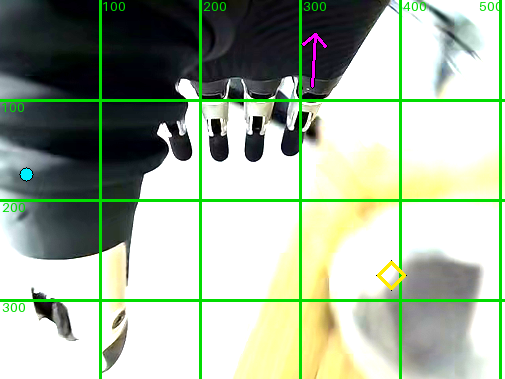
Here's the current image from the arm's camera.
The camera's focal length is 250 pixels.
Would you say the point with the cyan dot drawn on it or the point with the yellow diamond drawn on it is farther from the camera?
the point with the yellow diamond drawn on it
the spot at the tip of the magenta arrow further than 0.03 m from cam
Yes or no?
yes
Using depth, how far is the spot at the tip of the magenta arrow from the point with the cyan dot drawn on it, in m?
approximately 0.076 m
